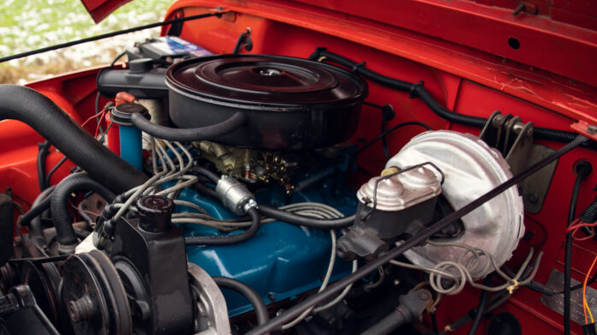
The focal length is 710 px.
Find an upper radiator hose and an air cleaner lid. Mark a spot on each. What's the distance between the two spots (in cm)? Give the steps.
Upper radiator hose: pixel (33, 117), depth ≈ 124.4 cm
Air cleaner lid: pixel (266, 82), depth ≈ 129.0 cm
Offset across the image ≈ 42.0 cm
Depth offset = 129.0 − 124.4 = 4.6 cm
Total distance = √(offset across the image² + depth offset²) = √(42.0² + 4.6²) = 42.3 cm
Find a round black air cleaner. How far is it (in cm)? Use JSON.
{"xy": [268, 99], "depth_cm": 116.4}
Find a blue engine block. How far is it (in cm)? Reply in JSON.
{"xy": [274, 244], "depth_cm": 122.3}
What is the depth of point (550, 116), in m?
1.156
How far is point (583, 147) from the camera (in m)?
1.110
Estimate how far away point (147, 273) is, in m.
0.986
